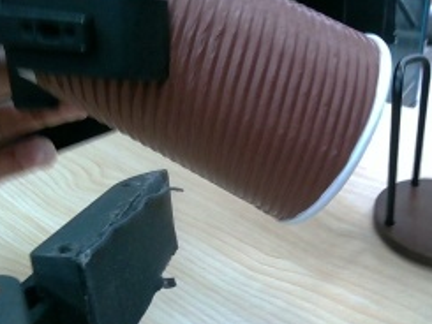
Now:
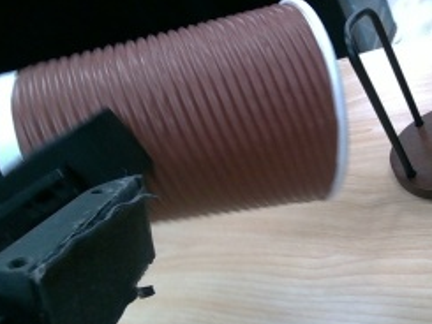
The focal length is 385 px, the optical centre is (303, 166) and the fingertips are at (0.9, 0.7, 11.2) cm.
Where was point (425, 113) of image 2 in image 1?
[424, 178]
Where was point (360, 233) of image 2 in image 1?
[318, 252]
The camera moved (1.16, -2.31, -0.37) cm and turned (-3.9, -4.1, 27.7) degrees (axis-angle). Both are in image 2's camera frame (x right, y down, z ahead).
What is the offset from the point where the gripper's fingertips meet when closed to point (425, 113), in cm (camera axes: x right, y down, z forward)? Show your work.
In image 1: (424, 178)
Lens distortion: small
Without the rotation = (424, 178) rotated by (3.9, 4.1, -27.7) degrees = (440, 87)
Parallax in y = 87 - 113 = -26 px
Pixels from centre = 87 - 166 = -79 px
Depth = (focal length * move down - pixels from centre * move ahead) / parallax = (385 * (-2.31) - (-79) * (-0.37)) / (-26) = (-889.35 - 29.23) / (-26) = -918.58 / (-26) = 35.3 cm
Right of the camera = (x - centre x) * depth / focal length = (425 - 303) * 35.3 / 385 = 11.2 cm
Down from the camera = (y - centre y) * depth / focal length = (113 - 166) * 35.3 / 385 = -4.9 cm
From the fingertips = (right, down, depth) - fingertips = (11.2, -4.9, 35.3) - (0.9, 0.7, 11.2) = (10.3, -5.6, 24.1) cm
Between the fingers? no
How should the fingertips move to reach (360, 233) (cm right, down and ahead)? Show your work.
In image 1: (318, 252)
Lens distortion: small
Without the rotation = (318, 252) rotated by (3.9, 4.1, -27.7) degrees = (376, 203)
Parallax in y = 203 - 233 = -30 px
Pixels from centre = 203 - 166 = 37 px
Depth = (focal length * move down - pixels from centre * move ahead) / parallax = (385 * (-2.31) - 37 * (-0.37)) / (-30) = (-889.35 - (-13.69)) / (-30) = -875.66 / (-30) = 29.2 cm
Right of the camera = (x - centre x) * depth / focal length = (360 - 303) * 29.2 / 385 = 4.3 cm
Down from the camera = (y - centre y) * depth / focal length = (233 - 166) * 29.2 / 385 = 5.1 cm
From the fingertips = (right, down, depth) - fingertips = (4.3, 5.1, 29.2) - (0.9, 0.7, 11.2) = (3.4, 4.4, 18.0) cm
Between the fingers? no
